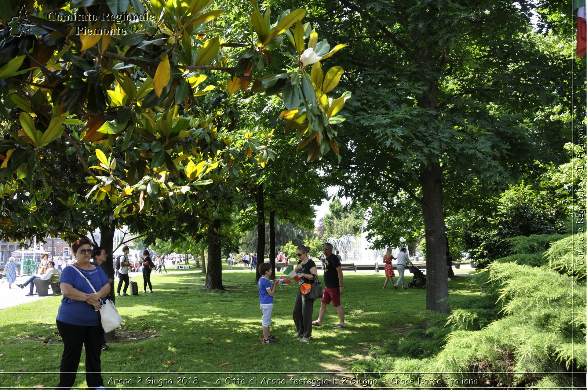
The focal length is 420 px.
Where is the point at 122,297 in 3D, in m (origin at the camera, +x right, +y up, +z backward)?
(-6.92, -4.16, -16.94)

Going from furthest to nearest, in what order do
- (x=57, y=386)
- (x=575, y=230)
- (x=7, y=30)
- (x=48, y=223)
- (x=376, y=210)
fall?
(x=376, y=210), (x=48, y=223), (x=57, y=386), (x=575, y=230), (x=7, y=30)

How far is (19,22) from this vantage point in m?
2.14

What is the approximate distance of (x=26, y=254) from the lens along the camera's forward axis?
197 ft

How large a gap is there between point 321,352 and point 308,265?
1.75 meters

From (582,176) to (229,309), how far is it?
11505 millimetres

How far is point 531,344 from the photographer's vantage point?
12.0 ft

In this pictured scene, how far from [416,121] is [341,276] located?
395cm

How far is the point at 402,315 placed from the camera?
10906mm

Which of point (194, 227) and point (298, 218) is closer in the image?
point (194, 227)

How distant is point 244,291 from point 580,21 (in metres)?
17.5

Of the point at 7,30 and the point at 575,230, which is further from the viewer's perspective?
the point at 575,230

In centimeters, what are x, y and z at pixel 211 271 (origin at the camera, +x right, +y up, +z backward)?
(-380, -354, -1938)

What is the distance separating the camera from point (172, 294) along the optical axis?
722 inches

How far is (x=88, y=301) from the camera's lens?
4.94m

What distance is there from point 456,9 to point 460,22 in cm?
22

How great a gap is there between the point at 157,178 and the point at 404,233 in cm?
1943

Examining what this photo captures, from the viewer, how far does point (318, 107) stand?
237 cm

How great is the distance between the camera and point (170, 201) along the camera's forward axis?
4.06m

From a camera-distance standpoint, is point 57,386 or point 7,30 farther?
point 57,386

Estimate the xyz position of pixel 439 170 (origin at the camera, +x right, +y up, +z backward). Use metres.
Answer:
(2.92, 0.49, -8.38)

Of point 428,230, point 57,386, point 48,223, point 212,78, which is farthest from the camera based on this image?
point 212,78

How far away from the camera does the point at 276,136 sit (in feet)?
29.0
